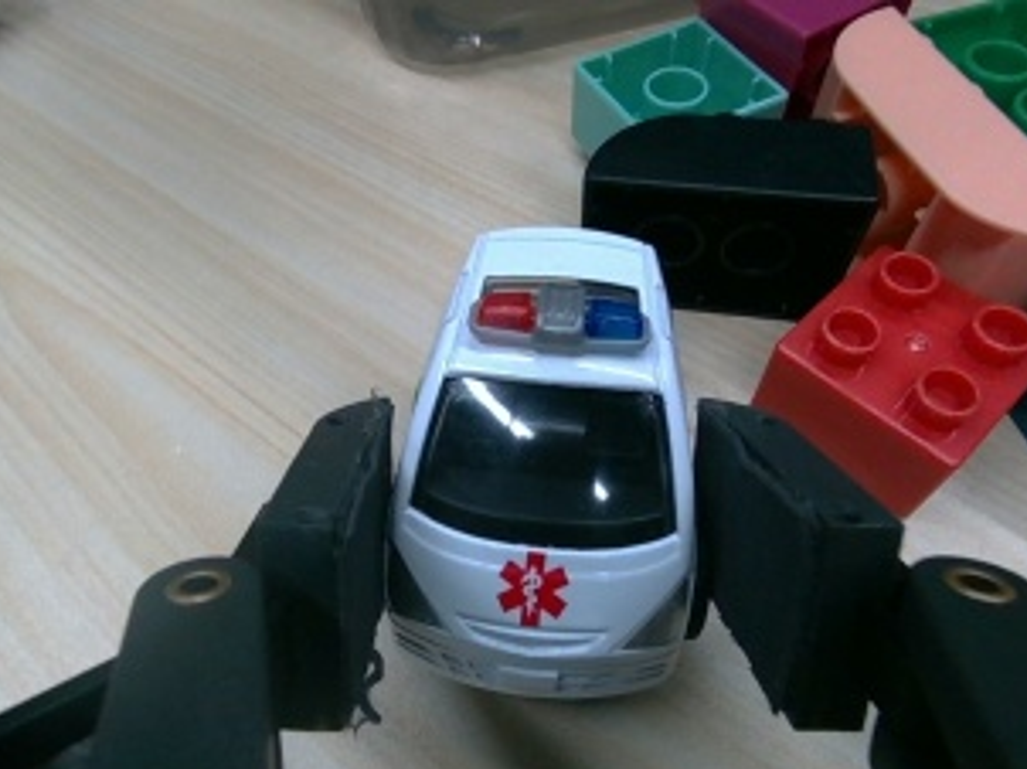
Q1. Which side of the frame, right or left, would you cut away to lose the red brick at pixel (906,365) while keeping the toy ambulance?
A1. right

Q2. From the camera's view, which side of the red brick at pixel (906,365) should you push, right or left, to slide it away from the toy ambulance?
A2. left

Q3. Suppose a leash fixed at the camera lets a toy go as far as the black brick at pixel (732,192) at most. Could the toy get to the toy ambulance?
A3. yes

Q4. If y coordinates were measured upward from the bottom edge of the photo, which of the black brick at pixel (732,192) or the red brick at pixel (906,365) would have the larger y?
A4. the black brick

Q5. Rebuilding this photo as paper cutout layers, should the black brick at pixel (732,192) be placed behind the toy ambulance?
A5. yes

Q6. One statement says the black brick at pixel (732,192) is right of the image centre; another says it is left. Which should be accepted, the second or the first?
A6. the first

